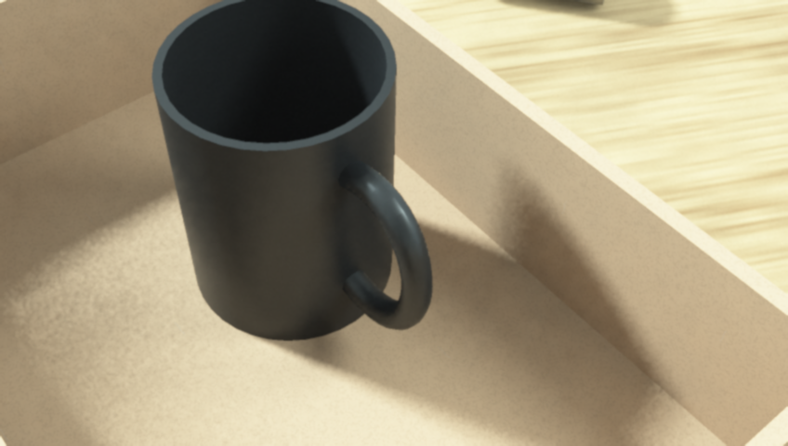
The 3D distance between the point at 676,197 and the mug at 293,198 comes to 185mm.
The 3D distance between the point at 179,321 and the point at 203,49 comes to 100mm.
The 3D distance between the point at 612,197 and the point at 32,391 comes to 207mm.
